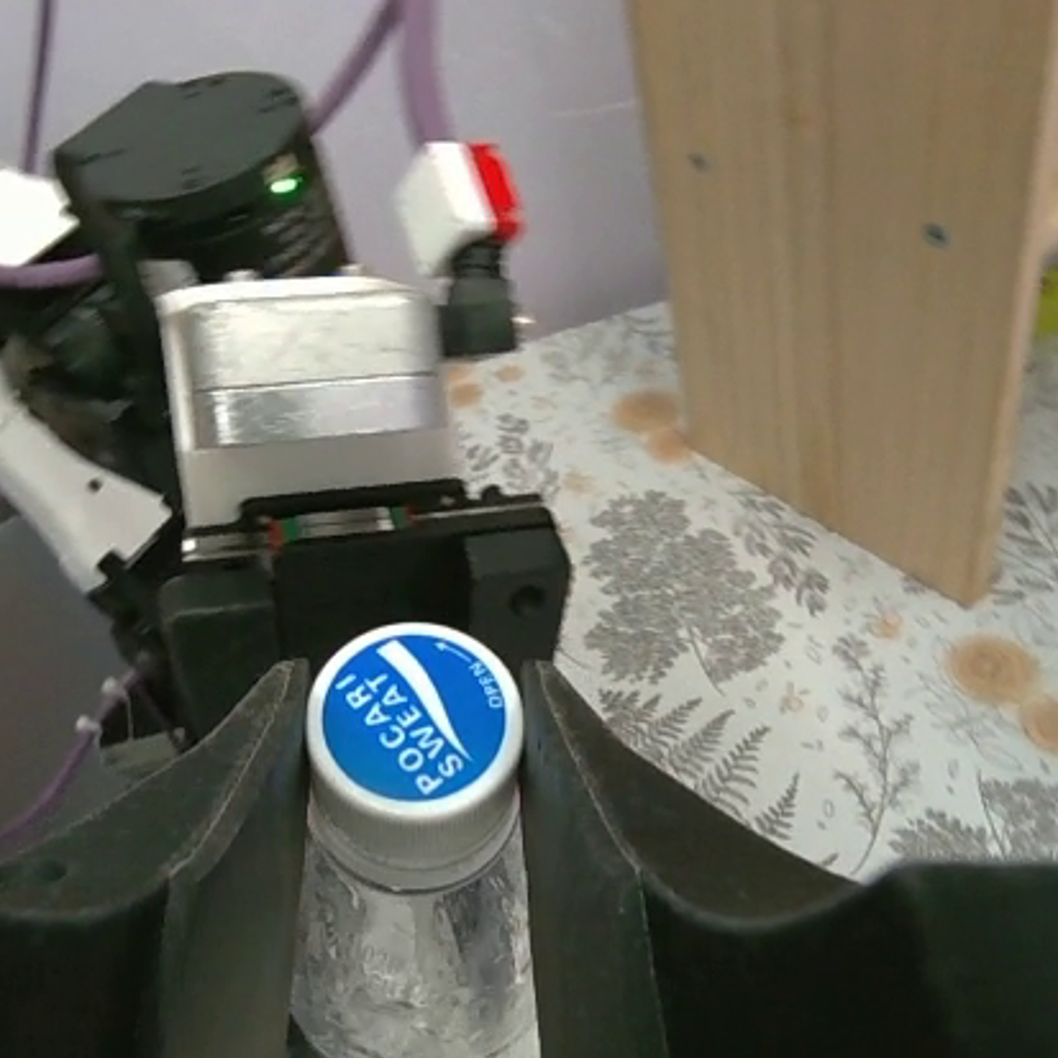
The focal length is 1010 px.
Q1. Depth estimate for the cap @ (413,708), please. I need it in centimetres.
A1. roughly 11.9 centimetres

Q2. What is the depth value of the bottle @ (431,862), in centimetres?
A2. roughly 11.5 centimetres

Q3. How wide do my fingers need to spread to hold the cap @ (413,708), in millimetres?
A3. roughly 21 millimetres

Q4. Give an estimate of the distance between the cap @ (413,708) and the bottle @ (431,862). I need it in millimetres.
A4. roughly 18 millimetres

